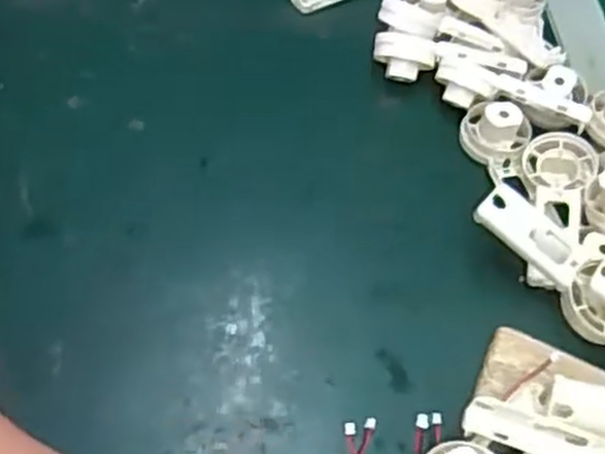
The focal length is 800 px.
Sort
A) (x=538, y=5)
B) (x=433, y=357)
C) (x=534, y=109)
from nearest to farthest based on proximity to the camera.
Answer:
(x=433, y=357)
(x=534, y=109)
(x=538, y=5)

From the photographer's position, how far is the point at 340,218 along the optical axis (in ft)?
1.422

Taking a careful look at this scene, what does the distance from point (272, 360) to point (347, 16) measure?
251mm

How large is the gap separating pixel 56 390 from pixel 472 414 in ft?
0.609

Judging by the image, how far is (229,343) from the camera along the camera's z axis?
392mm

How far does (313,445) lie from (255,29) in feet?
0.886

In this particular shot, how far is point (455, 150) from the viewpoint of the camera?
1.542 feet

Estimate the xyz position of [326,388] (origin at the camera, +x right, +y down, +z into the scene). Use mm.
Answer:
(11, 75, 385)

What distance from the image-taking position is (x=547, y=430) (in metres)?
0.338

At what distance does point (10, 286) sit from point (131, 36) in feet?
0.605

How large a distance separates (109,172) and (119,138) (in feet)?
0.084

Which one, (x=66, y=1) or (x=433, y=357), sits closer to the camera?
(x=433, y=357)

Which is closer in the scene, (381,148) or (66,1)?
(381,148)

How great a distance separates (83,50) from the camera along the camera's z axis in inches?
19.12

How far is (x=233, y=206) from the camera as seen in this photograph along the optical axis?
43.5 centimetres

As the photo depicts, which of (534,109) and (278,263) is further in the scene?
(534,109)

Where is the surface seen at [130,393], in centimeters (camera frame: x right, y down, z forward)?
(-7.9, 7.6, 37.7)

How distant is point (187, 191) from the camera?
0.436 meters

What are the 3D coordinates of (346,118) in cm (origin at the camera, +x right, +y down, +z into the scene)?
(2.7, -6.5, 47.3)

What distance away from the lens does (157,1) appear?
0.515 m

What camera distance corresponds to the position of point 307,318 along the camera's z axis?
403 mm

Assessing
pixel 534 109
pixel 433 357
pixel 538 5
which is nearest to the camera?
pixel 433 357

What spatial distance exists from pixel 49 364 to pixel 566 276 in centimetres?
24.8
